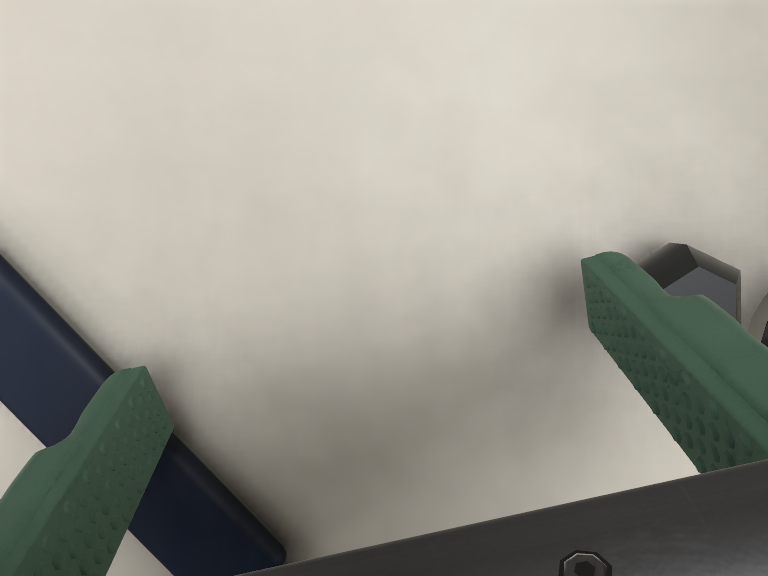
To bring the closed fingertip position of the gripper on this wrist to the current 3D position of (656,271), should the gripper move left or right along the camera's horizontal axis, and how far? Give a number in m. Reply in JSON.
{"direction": "right", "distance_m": 0.072}

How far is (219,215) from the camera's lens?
16.8cm

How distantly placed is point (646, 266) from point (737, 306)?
0.02 meters

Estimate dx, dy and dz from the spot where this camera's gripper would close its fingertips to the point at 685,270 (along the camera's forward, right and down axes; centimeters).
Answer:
(-0.8, 7.7, -1.9)

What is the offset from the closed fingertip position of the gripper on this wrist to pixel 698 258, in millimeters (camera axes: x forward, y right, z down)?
(-6, 81, -22)

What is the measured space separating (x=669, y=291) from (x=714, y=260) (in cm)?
1.5

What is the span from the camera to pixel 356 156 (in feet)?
0.54

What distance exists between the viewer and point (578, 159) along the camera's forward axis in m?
0.16

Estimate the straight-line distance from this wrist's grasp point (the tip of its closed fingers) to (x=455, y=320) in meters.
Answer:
0.03

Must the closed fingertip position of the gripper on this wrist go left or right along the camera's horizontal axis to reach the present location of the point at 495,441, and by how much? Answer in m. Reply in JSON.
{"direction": "right", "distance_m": 0.036}

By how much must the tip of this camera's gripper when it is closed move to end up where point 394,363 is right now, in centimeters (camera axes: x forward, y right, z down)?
(1.9, 0.7, 0.7)

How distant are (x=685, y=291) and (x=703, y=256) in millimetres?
11

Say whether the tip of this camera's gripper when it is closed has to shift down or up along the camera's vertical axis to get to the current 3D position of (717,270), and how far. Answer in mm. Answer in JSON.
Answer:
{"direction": "up", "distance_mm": 19}

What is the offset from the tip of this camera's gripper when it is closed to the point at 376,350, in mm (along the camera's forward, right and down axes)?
(19, 2, 3)

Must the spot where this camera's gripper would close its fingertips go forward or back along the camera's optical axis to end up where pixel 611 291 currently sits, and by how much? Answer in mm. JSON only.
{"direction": "back", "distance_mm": 25}

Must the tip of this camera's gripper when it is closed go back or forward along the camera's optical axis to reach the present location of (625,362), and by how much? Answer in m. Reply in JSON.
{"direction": "back", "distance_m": 0.026}

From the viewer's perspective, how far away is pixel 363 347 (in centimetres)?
17.1

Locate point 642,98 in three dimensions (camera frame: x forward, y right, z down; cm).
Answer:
(15.9, 6.9, -5.0)

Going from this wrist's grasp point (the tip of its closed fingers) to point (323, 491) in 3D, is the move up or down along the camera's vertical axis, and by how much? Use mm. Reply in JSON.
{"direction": "down", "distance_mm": 46}

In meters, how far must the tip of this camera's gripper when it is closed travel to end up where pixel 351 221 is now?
0.04
